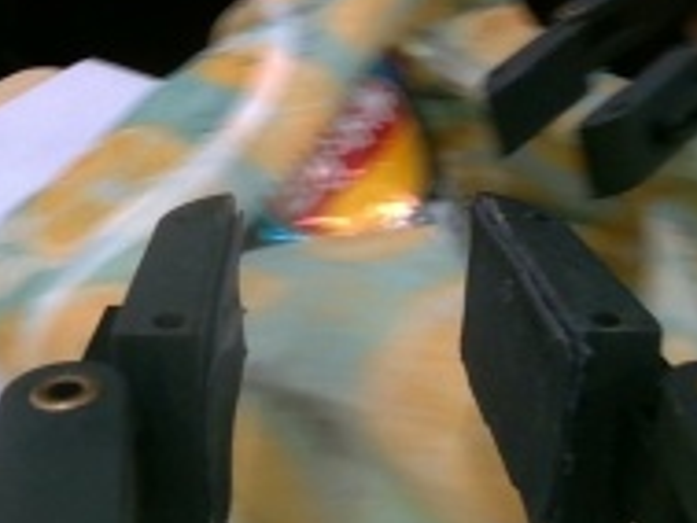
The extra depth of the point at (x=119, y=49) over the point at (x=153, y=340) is 127 centimetres.
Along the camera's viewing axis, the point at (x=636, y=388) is 8 centimetres out.
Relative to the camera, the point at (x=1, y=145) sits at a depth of 47 centimetres.
